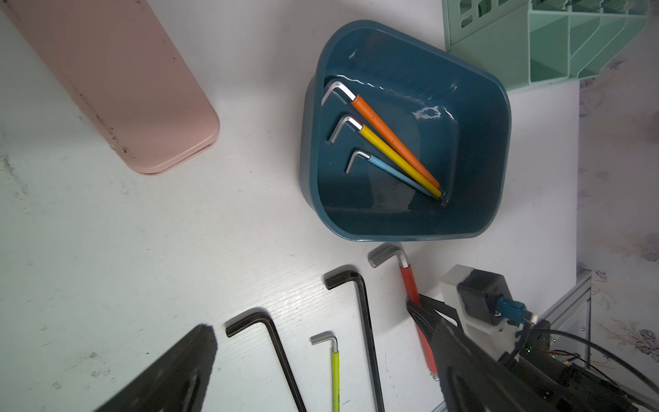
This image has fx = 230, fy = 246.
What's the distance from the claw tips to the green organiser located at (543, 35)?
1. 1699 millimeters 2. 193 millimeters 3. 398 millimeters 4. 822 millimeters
3

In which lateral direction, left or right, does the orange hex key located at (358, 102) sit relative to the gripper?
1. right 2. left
1

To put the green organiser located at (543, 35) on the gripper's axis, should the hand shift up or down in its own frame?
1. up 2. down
1

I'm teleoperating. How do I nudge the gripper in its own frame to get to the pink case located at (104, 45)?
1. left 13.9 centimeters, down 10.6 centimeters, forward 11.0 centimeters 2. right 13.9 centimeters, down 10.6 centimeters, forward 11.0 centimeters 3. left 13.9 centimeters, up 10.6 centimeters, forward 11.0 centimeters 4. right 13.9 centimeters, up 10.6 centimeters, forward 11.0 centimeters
3

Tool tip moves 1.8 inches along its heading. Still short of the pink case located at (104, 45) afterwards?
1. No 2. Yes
2

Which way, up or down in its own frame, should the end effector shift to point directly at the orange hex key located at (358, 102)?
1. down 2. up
2

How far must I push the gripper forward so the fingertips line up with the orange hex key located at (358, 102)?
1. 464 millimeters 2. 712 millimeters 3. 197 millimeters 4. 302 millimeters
3

